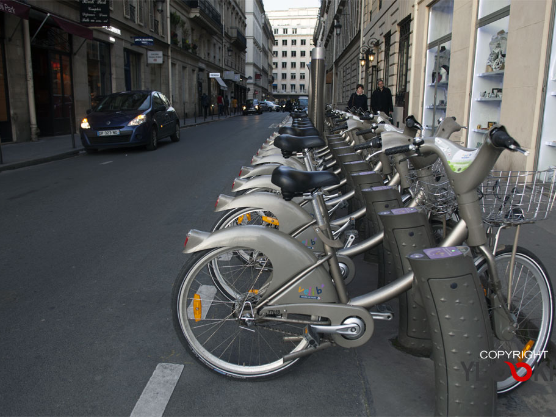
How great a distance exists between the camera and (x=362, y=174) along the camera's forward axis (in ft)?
12.8

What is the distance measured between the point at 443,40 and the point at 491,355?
1234 cm

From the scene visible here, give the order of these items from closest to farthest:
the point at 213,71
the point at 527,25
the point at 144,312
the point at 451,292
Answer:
the point at 451,292
the point at 144,312
the point at 527,25
the point at 213,71

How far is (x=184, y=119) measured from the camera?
32294 mm

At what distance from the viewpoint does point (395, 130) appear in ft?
13.2

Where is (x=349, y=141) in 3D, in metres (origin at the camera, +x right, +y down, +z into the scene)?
(0.87, -0.82, 5.97)

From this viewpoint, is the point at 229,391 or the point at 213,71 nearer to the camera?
the point at 229,391

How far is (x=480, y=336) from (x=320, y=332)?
0.79m

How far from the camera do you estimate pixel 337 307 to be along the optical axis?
2538 mm

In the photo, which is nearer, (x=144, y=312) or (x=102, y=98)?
(x=144, y=312)

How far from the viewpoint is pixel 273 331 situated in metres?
3.11

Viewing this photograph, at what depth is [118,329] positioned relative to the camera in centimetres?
333

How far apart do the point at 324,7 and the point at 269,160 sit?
60.0 metres

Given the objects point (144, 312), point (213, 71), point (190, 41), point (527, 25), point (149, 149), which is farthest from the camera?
point (213, 71)

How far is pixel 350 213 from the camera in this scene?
4251 mm

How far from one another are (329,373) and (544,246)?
2.84 meters

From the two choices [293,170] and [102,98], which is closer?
[293,170]

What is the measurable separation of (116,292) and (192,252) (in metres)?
1.63

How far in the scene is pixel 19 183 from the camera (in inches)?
355

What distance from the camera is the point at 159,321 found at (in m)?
3.47

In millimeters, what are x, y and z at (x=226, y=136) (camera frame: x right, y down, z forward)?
(-2109, -2965, 20245)

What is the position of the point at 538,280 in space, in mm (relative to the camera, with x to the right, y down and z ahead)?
(1416, 391, 2651)

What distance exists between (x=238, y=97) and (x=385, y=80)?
166 ft
